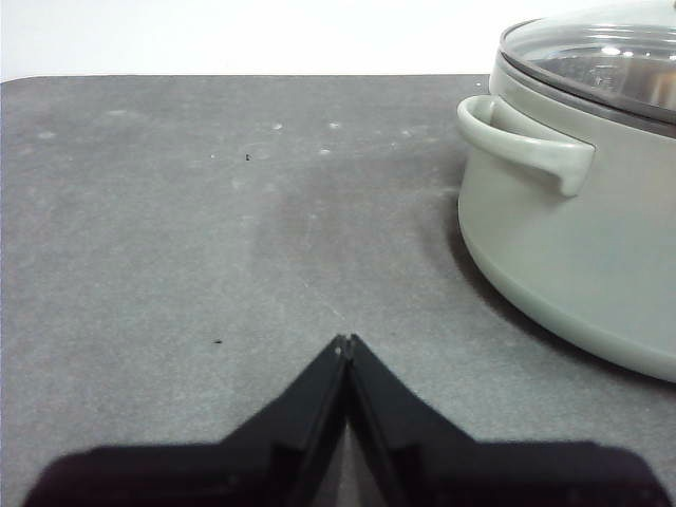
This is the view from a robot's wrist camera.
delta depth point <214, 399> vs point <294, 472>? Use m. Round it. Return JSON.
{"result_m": 0.17}
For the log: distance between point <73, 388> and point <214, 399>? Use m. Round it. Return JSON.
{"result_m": 0.07}
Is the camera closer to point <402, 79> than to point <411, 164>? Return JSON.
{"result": false}
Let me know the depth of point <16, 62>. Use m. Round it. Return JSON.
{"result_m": 0.66}
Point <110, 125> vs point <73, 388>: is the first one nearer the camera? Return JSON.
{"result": false}
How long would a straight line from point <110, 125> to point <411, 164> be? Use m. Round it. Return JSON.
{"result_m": 0.33}
